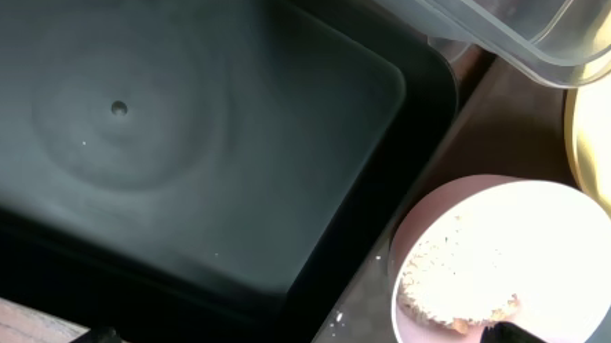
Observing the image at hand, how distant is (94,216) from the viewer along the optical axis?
23.3cm

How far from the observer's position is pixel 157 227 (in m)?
0.240

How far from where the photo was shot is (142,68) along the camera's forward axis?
215 mm

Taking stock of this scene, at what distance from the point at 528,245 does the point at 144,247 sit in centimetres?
21.8

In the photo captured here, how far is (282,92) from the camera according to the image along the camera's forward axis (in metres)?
0.227

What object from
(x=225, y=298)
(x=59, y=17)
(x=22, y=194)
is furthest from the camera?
(x=225, y=298)

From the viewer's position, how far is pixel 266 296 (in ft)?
0.854

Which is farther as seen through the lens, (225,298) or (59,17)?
(225,298)

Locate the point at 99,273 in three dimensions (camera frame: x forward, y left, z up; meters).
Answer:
(0.240, 0.112, -0.056)

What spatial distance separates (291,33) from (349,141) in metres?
0.062

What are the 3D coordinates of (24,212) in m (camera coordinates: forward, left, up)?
(0.228, 0.146, -0.022)

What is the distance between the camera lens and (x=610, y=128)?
25.3 cm

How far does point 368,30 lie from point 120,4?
0.116m

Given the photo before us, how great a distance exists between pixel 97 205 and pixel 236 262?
0.080 m

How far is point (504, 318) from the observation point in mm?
267

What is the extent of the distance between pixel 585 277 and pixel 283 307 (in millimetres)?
166

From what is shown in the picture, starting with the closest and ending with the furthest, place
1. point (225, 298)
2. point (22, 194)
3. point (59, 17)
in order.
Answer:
point (59, 17), point (22, 194), point (225, 298)

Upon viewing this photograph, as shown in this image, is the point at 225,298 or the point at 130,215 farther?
the point at 225,298

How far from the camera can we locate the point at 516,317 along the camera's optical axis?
0.267 m

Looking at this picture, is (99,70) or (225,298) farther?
(225,298)

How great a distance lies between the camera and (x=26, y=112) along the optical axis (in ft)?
0.703

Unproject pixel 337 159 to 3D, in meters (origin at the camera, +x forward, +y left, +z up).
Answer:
(0.240, -0.017, 0.006)

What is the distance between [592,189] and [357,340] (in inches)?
6.53
